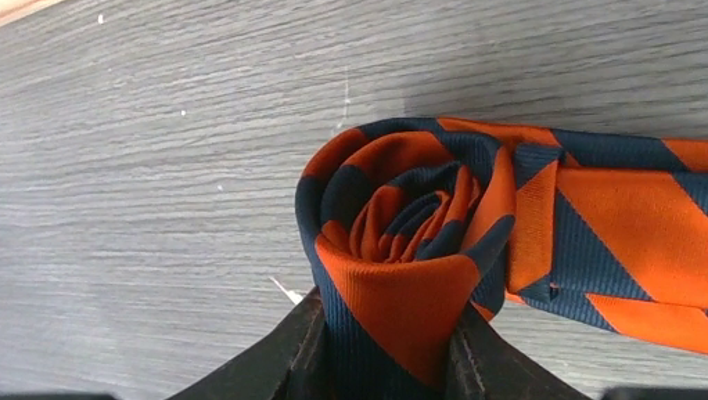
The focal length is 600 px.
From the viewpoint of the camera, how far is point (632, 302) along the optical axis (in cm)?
15.1

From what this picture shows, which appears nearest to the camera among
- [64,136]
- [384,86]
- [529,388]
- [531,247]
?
[529,388]

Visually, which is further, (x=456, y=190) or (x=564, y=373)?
(x=564, y=373)

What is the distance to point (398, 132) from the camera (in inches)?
6.29

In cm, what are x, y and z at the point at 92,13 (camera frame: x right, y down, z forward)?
(-9.6, -6.8, 23.0)

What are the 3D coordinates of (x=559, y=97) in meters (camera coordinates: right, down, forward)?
(0.053, -0.026, 0.151)

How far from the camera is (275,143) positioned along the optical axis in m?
0.209

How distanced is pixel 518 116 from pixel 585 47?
25 millimetres

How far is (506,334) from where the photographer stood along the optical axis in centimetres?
19.0

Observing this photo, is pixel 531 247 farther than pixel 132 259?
No

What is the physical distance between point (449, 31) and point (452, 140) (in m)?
0.030

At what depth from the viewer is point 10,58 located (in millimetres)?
269

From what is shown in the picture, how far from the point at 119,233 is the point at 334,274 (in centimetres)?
19.7

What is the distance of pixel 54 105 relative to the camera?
0.266 metres

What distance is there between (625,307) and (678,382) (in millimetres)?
34

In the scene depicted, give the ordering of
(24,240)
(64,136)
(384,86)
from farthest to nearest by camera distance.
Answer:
(24,240), (64,136), (384,86)

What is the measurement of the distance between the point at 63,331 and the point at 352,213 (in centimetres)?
28.0

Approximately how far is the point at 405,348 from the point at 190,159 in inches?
5.87

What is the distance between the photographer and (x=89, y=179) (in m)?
0.275

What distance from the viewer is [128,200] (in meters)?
0.267

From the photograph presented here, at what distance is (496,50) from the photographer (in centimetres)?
15.5

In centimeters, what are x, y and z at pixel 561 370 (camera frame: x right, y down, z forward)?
(6.7, 5.4, 18.4)

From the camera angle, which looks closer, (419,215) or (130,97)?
(419,215)
